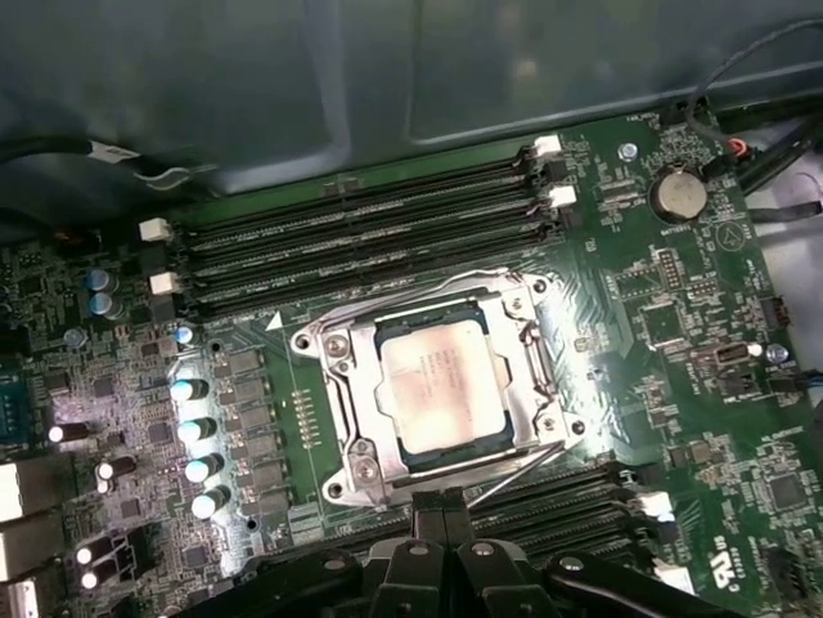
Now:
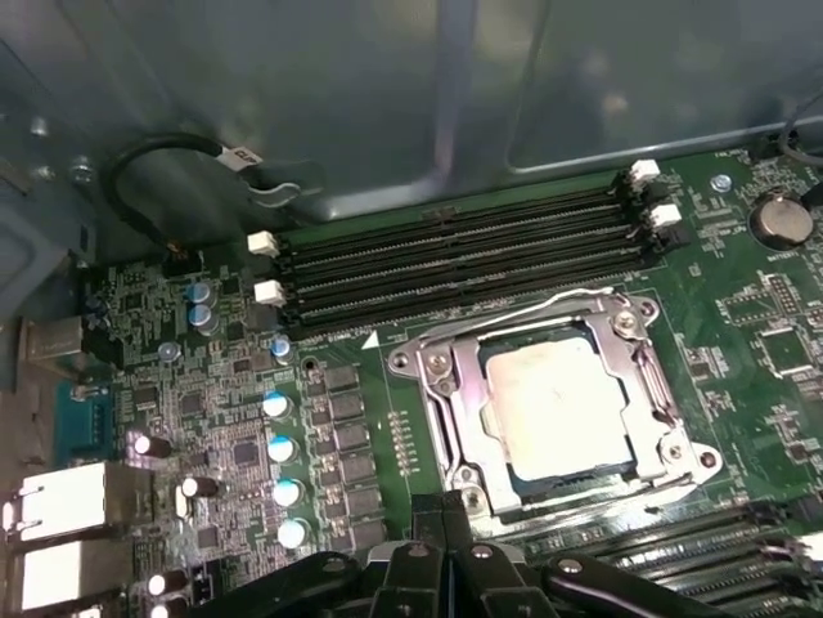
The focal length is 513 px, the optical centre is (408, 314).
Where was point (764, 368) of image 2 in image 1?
[641, 342]
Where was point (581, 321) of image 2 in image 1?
[475, 301]
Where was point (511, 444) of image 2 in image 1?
[401, 420]
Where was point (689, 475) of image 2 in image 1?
[560, 443]
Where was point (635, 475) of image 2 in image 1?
[512, 445]
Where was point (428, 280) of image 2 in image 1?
[330, 260]
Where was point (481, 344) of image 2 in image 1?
[378, 325]
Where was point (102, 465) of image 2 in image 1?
[13, 465]
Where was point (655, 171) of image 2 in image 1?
[556, 148]
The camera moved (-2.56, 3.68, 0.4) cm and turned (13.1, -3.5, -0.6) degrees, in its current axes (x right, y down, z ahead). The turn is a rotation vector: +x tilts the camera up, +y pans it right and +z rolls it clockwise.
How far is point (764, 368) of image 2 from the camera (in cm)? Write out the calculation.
Match in image 1: (641, 342)
Lens distortion: small
Without the rotation = (641, 342) rotated by (-13.1, 3.5, 0.6) degrees = (690, 469)
Parallax in y = 469 - 368 = 101 px
Pixels from centre = 469 - 314 = 155 px
Depth = (focal length · move down - pixels from centre · move ahead) / parallax = (513 · 3.68 - 155 · 0.4) / 101 = (1887.84 - 62) / 101 = 1825.84 / 101 = 18.1 cm
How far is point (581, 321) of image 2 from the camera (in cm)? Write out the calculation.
Match in image 1: (475, 301)
Lens distortion: small
Without the rotation = (475, 301) rotated by (-13.1, 3.5, 0.6) degrees = (509, 421)
Parallax in y = 421 - 321 = 100 px
Pixels from centre = 421 - 314 = 107 px
Depth = (focal length · move down - pixels from centre · move ahead) / parallax = (513 · 3.68 - 107 · 0.4) / 100 = (1887.84 - 42.8) / 100 = 1845.04 / 100 = 18.5 cm
